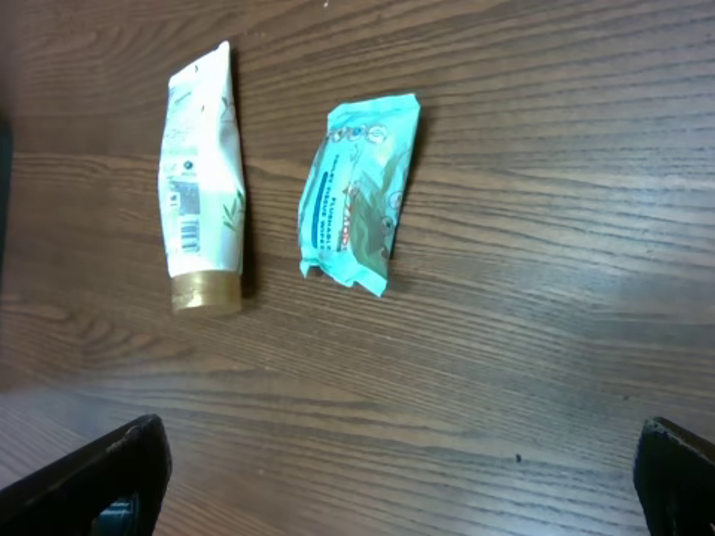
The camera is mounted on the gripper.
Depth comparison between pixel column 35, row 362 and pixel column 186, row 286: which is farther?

pixel column 35, row 362

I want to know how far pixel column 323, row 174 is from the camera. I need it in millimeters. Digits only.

312

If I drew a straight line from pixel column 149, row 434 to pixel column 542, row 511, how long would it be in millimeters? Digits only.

261

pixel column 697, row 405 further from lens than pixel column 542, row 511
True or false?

False.

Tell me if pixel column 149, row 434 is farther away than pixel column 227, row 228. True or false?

False.

